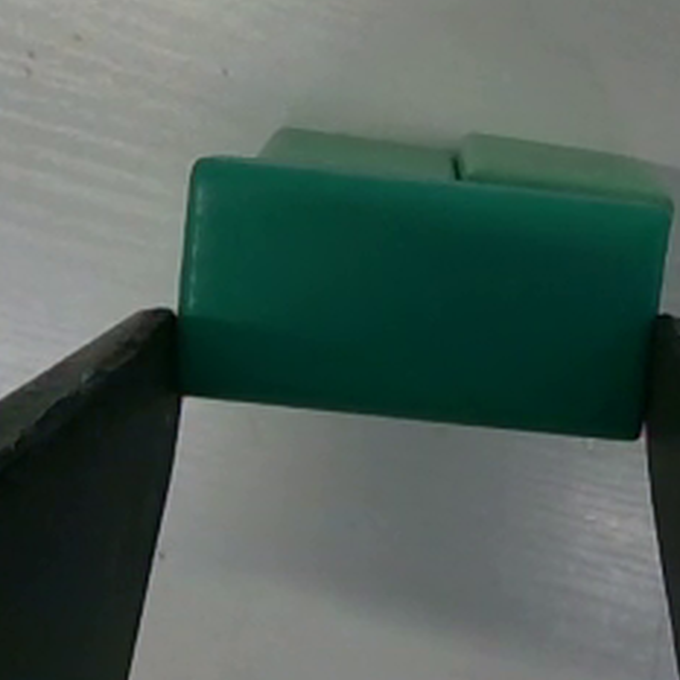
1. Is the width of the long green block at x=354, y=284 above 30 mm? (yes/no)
Yes.
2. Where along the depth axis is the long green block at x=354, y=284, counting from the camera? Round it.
Around 0.14 m.
